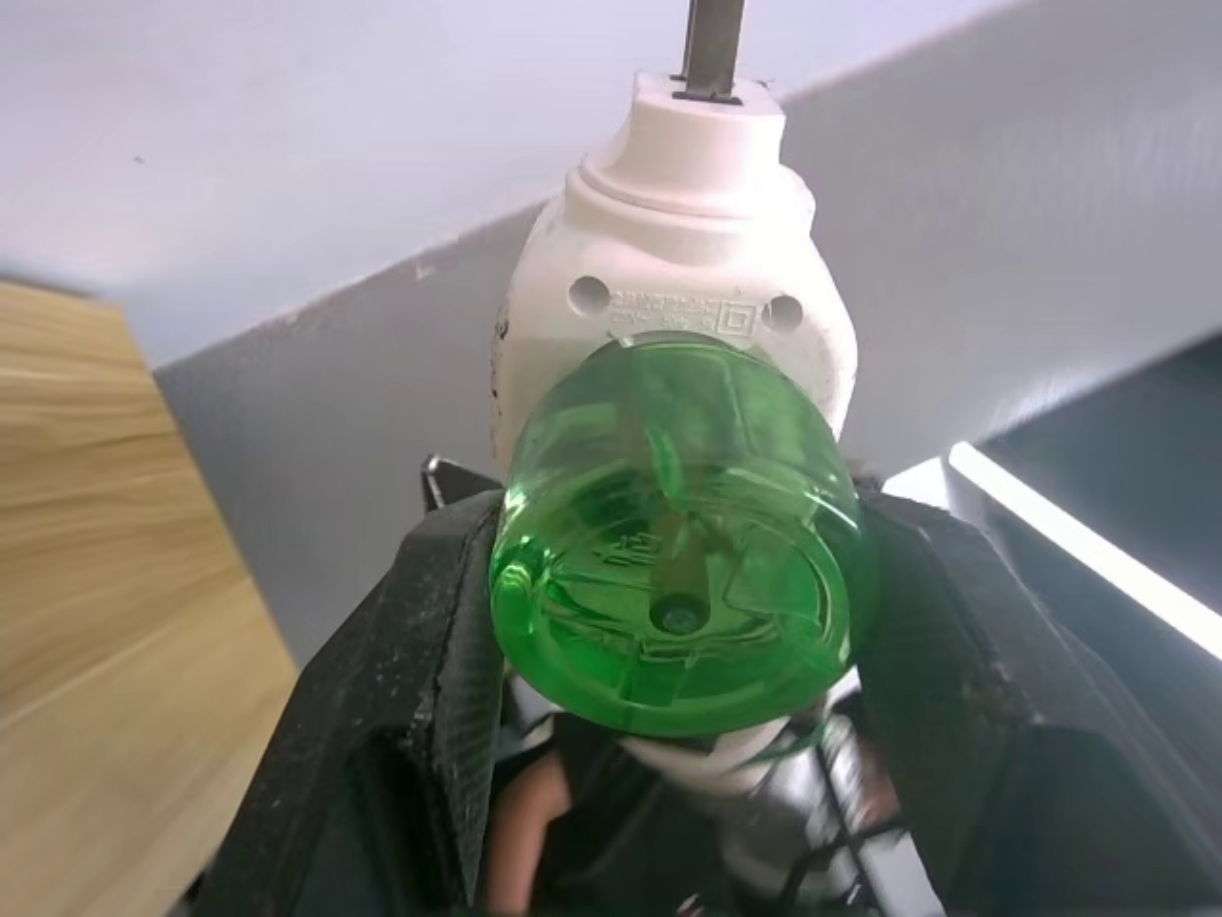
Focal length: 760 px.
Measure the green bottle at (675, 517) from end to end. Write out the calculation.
Physical size ~ 4.5 cm
Opposite edges: (661, 341), (693, 735)
Size in the image = sqrt((693 - 661)**2 + (735 - 341)**2) = 395 px
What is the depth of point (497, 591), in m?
0.077
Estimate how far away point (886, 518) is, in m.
0.080
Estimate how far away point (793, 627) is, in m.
0.080
